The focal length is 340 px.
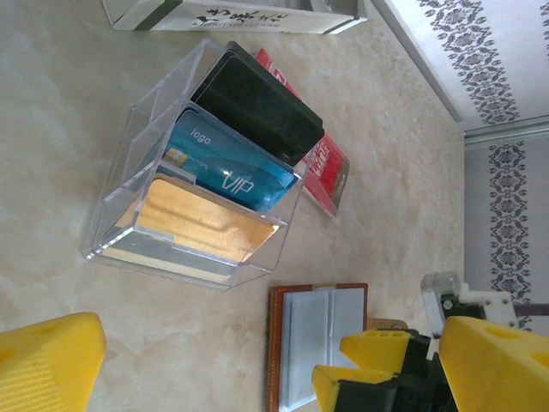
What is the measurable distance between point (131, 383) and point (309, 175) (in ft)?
0.707

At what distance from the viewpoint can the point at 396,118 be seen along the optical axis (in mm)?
501

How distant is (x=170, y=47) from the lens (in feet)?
0.741

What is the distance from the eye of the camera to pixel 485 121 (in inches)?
30.89

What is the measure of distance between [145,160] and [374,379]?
0.201m

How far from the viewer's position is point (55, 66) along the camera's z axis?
0.175m

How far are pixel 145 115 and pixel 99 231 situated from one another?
0.076 meters

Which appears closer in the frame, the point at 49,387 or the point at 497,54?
the point at 49,387

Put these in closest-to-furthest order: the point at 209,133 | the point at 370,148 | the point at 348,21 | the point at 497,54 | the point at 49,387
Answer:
the point at 49,387, the point at 209,133, the point at 348,21, the point at 370,148, the point at 497,54

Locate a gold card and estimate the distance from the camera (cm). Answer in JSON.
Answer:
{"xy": [206, 224], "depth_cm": 19.3}

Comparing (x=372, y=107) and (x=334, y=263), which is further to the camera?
(x=372, y=107)

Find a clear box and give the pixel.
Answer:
(141, 117)

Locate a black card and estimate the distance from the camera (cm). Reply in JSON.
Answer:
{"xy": [257, 107], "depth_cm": 19.4}

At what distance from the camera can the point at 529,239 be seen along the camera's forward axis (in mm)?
719

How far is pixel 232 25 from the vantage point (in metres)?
0.254

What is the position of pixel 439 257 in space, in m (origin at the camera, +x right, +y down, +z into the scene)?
(0.310, 0.088, 0.609)

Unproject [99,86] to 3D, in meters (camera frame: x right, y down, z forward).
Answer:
(-0.097, -0.070, 0.191)

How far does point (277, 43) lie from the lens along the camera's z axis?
308 millimetres

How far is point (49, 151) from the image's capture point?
17.1cm

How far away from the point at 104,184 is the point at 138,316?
8.0cm

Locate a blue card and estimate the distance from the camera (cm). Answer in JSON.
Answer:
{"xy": [227, 166], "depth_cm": 19.4}

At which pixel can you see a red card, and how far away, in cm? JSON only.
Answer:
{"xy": [322, 166], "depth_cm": 33.6}
